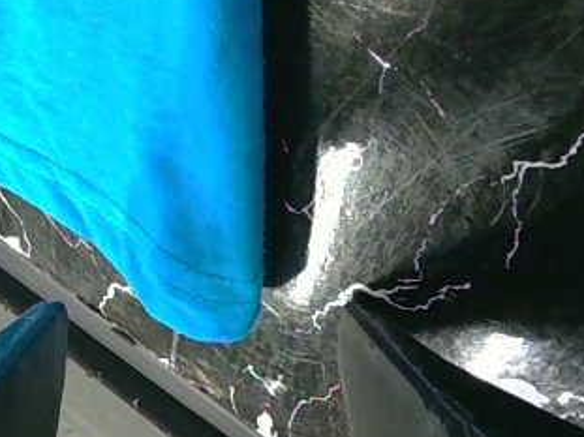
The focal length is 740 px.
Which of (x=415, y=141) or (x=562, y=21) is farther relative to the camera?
(x=415, y=141)

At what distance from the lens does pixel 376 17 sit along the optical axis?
0.355 ft

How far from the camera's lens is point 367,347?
12.7 cm

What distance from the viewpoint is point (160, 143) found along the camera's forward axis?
0.447ft

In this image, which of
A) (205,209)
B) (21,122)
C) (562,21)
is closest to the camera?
(562,21)

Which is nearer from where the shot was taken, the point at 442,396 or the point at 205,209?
the point at 442,396

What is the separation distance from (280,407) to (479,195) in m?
0.098

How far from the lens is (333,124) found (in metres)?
0.125

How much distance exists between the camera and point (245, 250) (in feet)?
0.464

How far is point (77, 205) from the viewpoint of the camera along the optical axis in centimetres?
16.7

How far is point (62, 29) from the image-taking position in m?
0.138

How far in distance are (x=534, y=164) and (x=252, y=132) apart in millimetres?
45

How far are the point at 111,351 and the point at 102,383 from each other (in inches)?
0.65

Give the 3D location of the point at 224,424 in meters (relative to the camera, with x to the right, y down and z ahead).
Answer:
(-0.021, 0.063, 0.222)

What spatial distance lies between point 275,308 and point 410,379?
2.68 inches

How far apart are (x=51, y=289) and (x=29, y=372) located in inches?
5.36

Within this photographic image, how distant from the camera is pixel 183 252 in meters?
0.149

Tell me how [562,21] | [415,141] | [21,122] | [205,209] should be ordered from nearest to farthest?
[562,21] → [415,141] → [205,209] → [21,122]

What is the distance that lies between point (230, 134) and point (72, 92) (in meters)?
0.043

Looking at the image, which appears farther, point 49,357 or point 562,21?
point 49,357

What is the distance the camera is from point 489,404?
94 millimetres

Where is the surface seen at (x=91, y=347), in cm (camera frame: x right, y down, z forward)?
(-7.1, 4.6, 25.3)

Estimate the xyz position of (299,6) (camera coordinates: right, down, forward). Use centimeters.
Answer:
(0.1, -3.3, 11.4)
